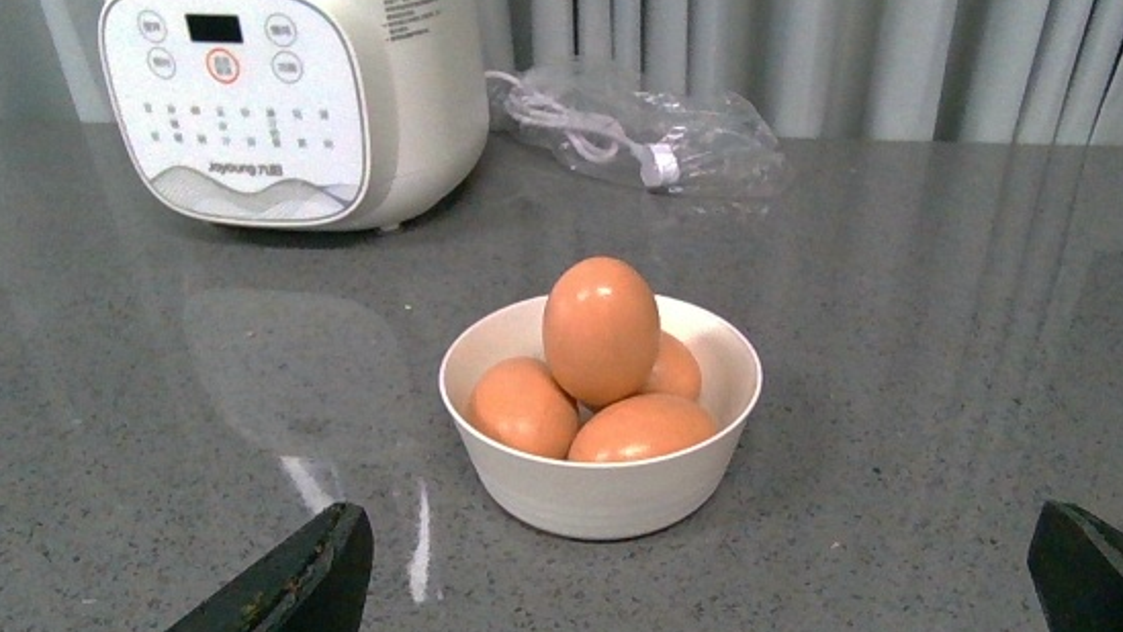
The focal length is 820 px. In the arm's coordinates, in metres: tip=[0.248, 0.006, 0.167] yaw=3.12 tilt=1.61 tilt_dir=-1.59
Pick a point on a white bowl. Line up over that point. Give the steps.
White bowl: pixel (602, 500)
Where the gripper would land: below the picture
Offset right in the picture ≈ -0.017 m
Offset up in the picture ≈ 0.134 m
Picture right, in the arm's axes = (cos(yaw), sin(yaw)) = (cos(3.12), sin(3.12)) = (-1.000, 0.022)
Picture up, in the arm's axes = (-sin(yaw), cos(yaw)) = (-0.022, -1.000)
Move = offset right × picture right + offset up × picture up = -0.017 × (-1.000, 0.022) + 0.134 × (-0.022, -1.000) = (0.014, -0.134) m
New position = tip + move = (0.248, 0.006) + (0.014, -0.134) = (0.262, -0.128) m
Distance to move = √(0.014² + (-0.134)²) = 0.135 m
Lined up already (within 0.02 m)? 0.135 ≥ 0.02, so no
